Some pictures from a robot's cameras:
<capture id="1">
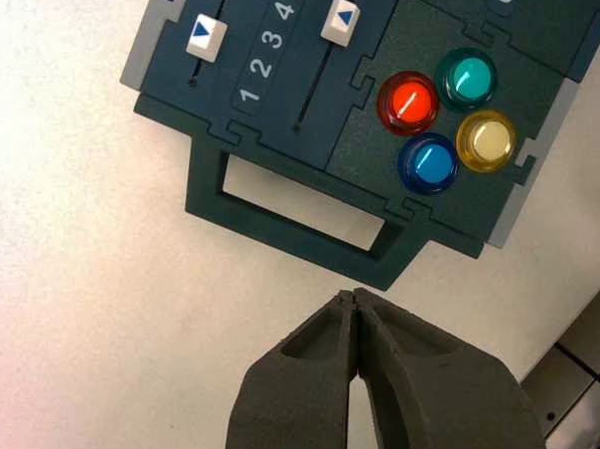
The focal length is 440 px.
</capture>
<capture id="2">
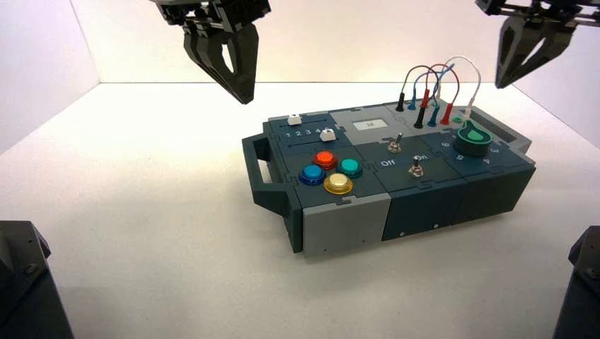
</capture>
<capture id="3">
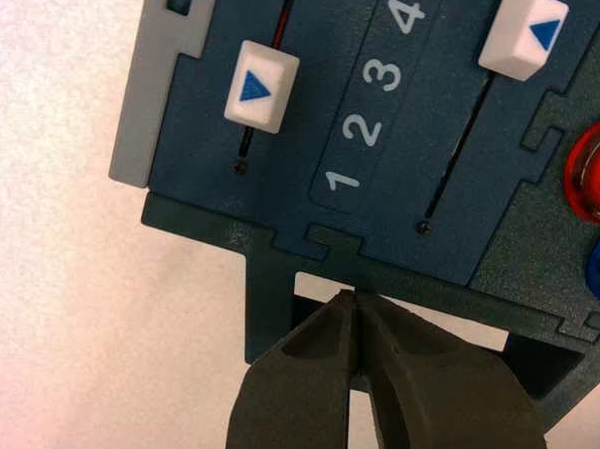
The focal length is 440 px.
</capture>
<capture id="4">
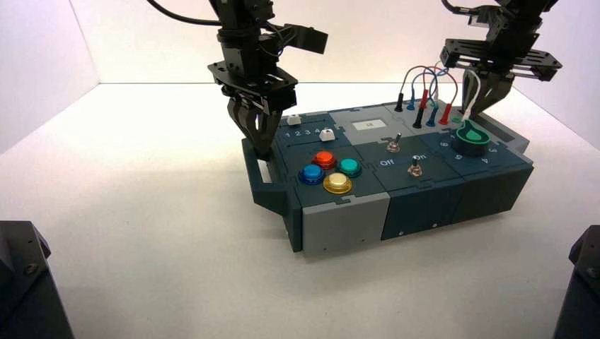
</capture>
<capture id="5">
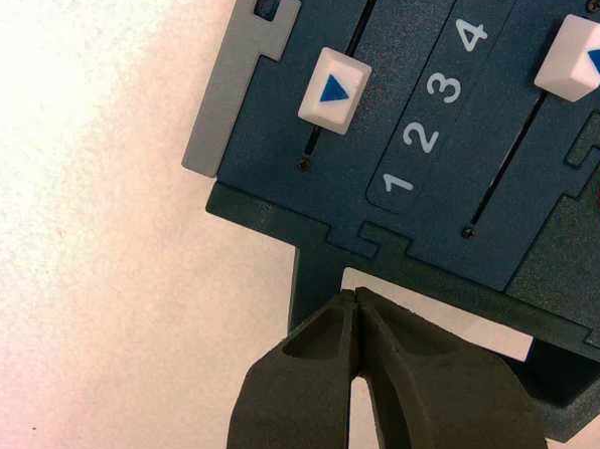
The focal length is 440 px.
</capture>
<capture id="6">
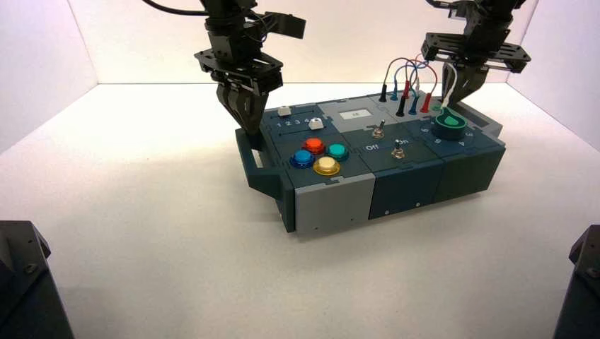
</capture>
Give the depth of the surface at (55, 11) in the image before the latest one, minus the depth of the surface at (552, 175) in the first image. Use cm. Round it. -13 cm
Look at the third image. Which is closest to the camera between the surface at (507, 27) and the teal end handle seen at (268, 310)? The surface at (507, 27)
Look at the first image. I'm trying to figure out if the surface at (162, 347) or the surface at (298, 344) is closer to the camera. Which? The surface at (298, 344)
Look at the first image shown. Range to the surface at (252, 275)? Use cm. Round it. Approximately 33 cm
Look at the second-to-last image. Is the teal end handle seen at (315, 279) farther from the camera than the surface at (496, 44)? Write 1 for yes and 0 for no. 1
